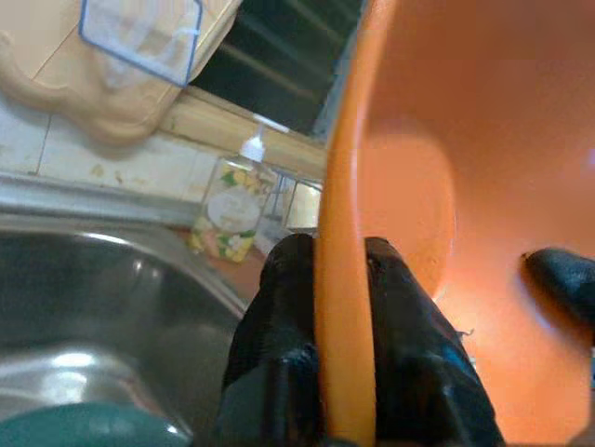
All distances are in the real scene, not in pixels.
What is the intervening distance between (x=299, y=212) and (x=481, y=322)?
436 mm

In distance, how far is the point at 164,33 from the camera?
39.4 centimetres

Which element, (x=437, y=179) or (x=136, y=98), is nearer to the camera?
(x=437, y=179)

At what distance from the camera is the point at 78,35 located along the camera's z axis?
0.33 m

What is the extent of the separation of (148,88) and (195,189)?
0.519 feet

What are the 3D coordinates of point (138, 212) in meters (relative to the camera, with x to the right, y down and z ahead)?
(-0.197, -0.017, 0.453)

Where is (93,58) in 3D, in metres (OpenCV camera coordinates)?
(-0.206, -0.168, 0.369)

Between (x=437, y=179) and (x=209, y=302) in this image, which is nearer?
(x=437, y=179)

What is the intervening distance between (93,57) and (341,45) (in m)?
0.49

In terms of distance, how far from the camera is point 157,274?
39.2 cm

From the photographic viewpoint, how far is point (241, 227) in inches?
18.03

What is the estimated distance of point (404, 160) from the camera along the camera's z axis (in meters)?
0.12

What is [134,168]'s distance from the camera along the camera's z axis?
18.32 inches

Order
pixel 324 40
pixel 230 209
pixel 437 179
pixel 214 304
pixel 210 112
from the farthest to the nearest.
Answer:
pixel 324 40
pixel 210 112
pixel 230 209
pixel 214 304
pixel 437 179

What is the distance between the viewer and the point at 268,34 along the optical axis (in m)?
0.60

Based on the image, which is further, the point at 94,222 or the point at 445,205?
the point at 94,222

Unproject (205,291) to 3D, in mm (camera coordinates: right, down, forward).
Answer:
(-95, 65, 377)

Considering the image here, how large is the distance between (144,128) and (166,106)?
3.9cm

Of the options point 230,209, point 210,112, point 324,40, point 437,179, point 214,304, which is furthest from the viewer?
point 324,40

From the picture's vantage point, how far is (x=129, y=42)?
0.37 metres

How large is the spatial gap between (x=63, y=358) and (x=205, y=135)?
12.61 inches

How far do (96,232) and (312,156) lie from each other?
17.61 inches

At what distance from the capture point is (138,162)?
46.6 cm
